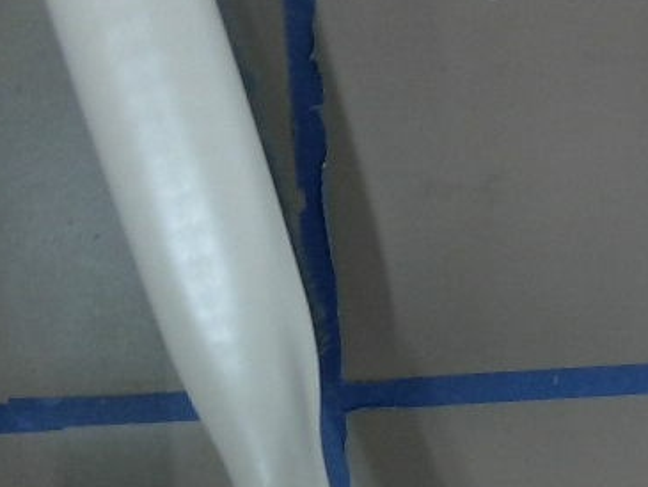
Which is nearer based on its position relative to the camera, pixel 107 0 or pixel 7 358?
pixel 107 0

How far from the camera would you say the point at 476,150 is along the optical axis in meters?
0.25

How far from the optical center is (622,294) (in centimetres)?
25.2

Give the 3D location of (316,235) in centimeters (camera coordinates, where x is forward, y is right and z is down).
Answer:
(25.4, -0.2, -0.2)

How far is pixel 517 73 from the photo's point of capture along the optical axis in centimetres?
24.7

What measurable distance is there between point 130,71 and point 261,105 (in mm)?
64

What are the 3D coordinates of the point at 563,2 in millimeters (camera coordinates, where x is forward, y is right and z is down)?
(245, 70, -70)

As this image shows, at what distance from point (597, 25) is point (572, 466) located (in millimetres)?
136

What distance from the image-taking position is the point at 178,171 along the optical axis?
0.19 m

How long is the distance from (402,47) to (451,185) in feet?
0.14

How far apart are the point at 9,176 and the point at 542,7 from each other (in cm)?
16.8

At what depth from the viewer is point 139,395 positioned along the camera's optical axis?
263 millimetres

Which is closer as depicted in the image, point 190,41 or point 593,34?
point 190,41

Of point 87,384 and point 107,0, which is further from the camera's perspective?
point 87,384

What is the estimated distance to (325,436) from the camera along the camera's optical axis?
0.855 feet

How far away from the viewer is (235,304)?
196 millimetres

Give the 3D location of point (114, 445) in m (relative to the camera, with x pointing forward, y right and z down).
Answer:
(0.265, -0.068, 0.065)

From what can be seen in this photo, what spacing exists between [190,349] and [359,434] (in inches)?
3.25

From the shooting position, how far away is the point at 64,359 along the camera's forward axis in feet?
0.86

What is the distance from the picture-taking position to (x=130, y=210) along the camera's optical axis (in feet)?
0.65

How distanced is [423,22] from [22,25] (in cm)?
11.9
